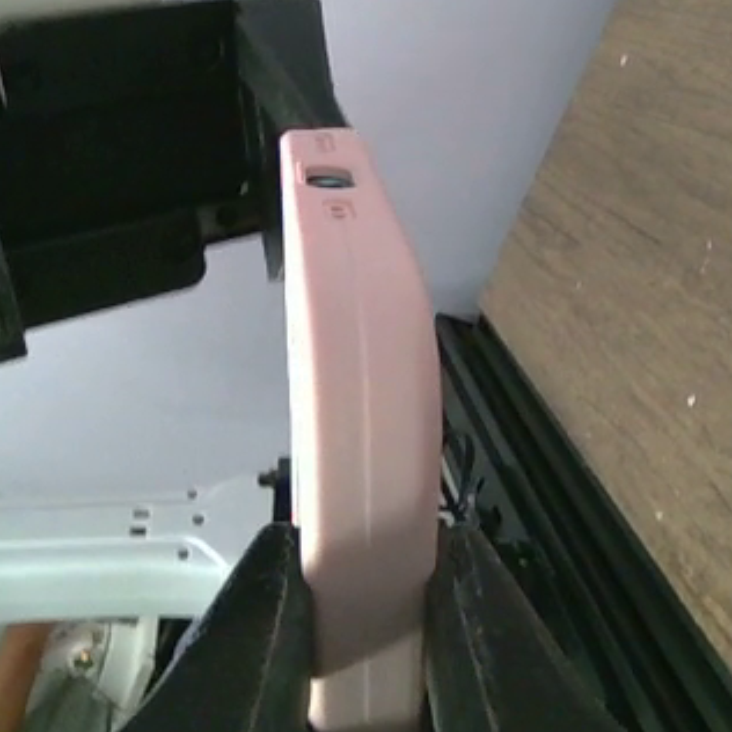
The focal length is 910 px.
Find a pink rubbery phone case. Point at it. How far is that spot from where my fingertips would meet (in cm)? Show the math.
Where the fingertips would meet: pixel (369, 578), depth ≈ 9.5 cm
Pink rubbery phone case: pixel (362, 332), depth ≈ 7.6 cm
Ahead = object depth − fingertip depth = 7.6 − 9.5 = -1.9 cm
Right of the fingertips ≈ -0.1 cm
Down from the fingertips ≈ -2.8 cm
Total distance = √(ahead² + right² + down²) = √((-1.9)² + (-0.1)² + (-2.8)²) = 3.4 cm
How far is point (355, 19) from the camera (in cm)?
68.4
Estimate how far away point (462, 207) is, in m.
0.746
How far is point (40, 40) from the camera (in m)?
0.187
